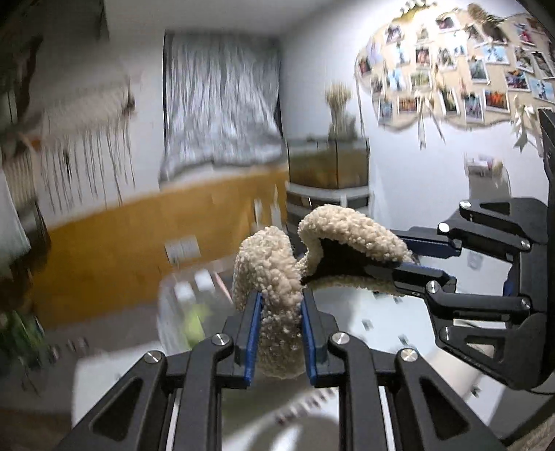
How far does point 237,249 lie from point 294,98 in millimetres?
913

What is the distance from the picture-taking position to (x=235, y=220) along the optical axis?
118.2cm

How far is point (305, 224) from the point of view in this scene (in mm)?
155

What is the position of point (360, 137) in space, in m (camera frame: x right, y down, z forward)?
(0.343, -0.370, 0.839)

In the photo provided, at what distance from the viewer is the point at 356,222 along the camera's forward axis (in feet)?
0.443

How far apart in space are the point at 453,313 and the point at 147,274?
3.923 feet

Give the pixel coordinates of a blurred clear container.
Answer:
[185, 303]

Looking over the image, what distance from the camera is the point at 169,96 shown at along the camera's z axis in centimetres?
86.4

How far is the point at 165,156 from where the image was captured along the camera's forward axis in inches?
36.64

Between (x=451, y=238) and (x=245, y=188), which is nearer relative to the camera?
(x=451, y=238)

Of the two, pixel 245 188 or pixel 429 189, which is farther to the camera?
pixel 245 188

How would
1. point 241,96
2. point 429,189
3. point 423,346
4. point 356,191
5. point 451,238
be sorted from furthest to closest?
point 241,96
point 356,191
point 429,189
point 423,346
point 451,238

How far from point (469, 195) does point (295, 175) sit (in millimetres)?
695

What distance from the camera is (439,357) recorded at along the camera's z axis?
1.098ft

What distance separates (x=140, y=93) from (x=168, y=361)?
1159 mm

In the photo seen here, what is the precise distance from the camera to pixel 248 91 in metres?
1.046

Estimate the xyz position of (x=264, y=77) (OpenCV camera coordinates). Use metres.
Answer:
(-0.078, -0.864, 1.104)

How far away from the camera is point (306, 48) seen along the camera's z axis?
0.909m
